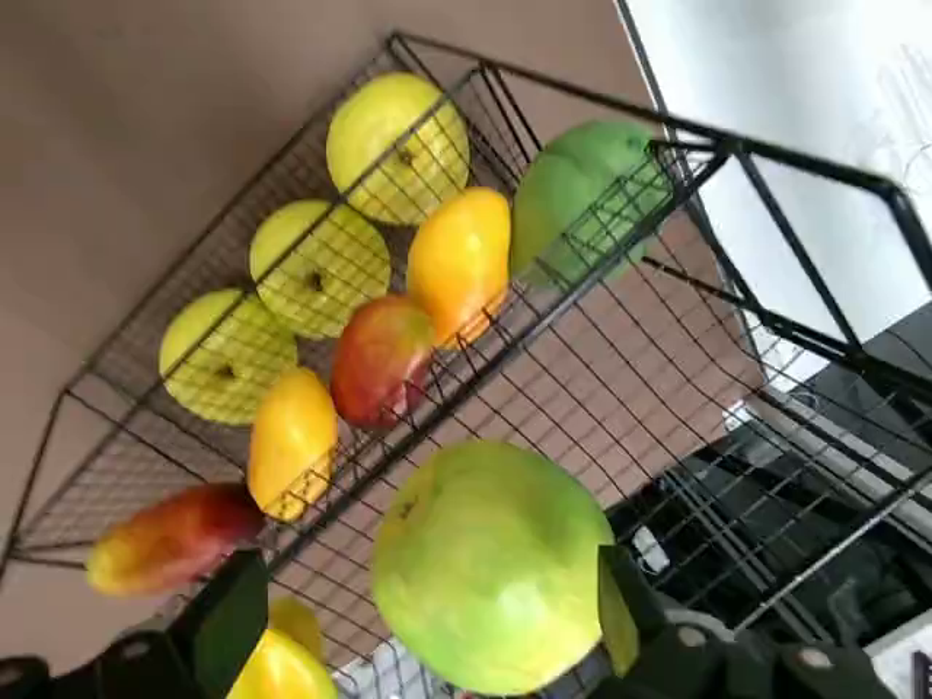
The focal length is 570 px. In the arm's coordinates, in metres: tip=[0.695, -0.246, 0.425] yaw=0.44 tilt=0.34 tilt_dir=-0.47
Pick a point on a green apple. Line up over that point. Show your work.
Green apple: pixel (488, 564)
Where the gripper would land: (381, 319)
Error right in the picture ≈ 0.017 m
Error up in the picture ≈ -0.018 m
Picture right, in the arm's axes = (cos(yaw), sin(yaw)) = (cos(0.44), sin(0.44)) = (0.905, 0.426)
Picture up, in the arm's axes = (-sin(yaw), cos(yaw)) = (-0.426, 0.905)
Move = error right · picture right + error up · picture up = 0.017 · (0.905, 0.426) + (-0.018) · (-0.426, 0.905) = (0.023, -0.009) m
Target = tip + move = (0.695, -0.246) + (0.023, -0.009) = (0.718, -0.255) m
Length of the move = √(0.023² + (-0.009)²) = 0.025 m
Lined up before the move (within 0.02 m)? 0.025 ≥ 0.02, so no
